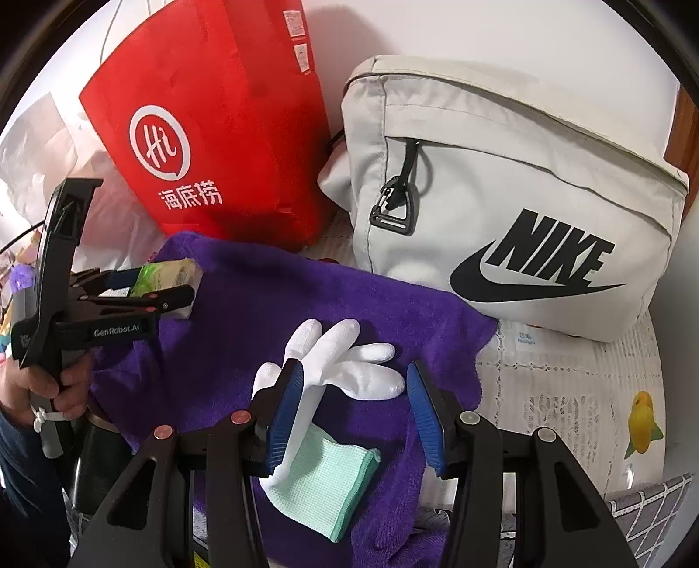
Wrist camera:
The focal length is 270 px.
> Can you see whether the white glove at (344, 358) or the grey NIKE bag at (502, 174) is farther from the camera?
white glove
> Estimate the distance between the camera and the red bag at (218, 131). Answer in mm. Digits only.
153
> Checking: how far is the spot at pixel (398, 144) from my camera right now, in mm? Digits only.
156
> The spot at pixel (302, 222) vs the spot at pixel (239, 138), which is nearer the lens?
spot at pixel (239, 138)
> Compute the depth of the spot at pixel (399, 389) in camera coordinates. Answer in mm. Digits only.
172
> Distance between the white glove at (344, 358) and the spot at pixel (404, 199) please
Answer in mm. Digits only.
113
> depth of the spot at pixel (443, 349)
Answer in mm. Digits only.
164
